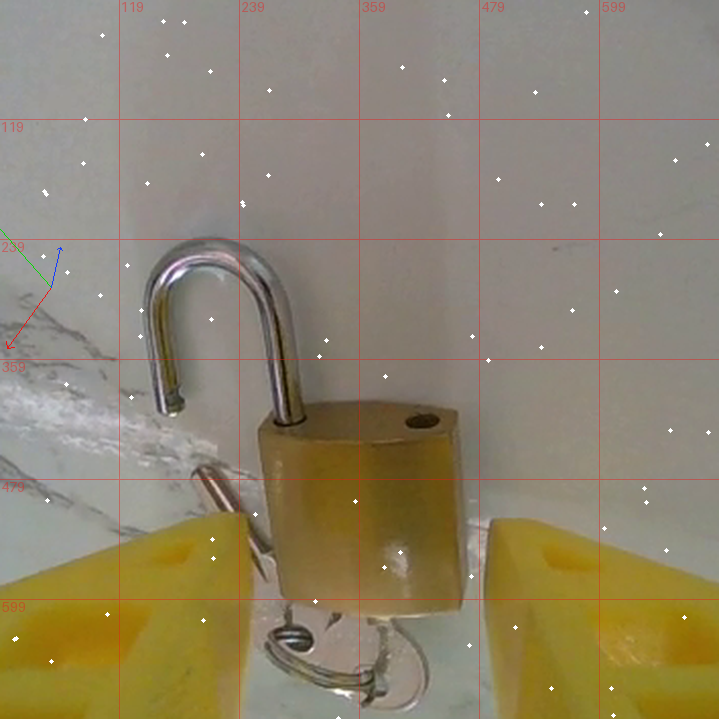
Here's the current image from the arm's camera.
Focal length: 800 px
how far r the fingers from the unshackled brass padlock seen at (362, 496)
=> 0.007 m
